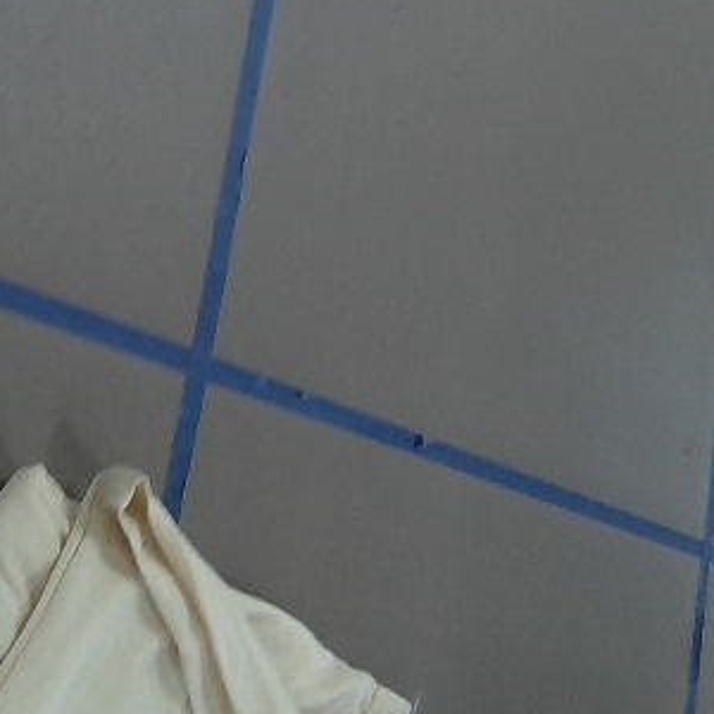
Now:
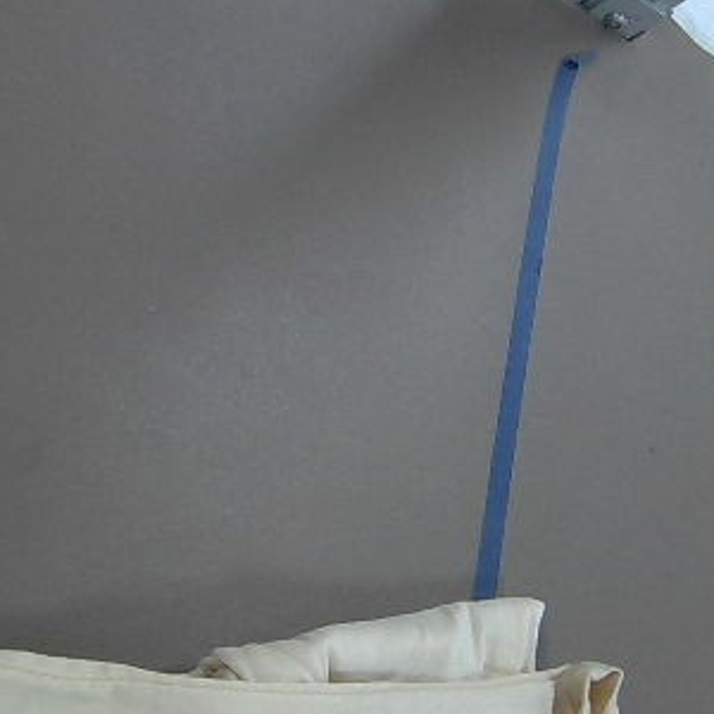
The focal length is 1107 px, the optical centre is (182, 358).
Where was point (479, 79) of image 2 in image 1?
out of view
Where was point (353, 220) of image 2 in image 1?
out of view
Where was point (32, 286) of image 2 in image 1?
out of view
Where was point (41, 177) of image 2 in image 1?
out of view
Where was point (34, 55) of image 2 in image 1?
out of view
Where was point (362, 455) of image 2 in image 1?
out of view
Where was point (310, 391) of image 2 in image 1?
out of view
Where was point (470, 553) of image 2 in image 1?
[235, 70]
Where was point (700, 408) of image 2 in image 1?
out of view
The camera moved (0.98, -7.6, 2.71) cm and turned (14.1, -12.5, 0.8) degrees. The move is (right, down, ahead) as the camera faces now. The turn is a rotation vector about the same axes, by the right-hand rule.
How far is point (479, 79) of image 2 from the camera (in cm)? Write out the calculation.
Same point in image 1: out of view, so can't triangulate
Depth ≈ 46.3 cm
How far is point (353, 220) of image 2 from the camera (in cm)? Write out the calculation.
Same point in image 1: out of view, so can't triangulate
Depth ≈ 41.3 cm
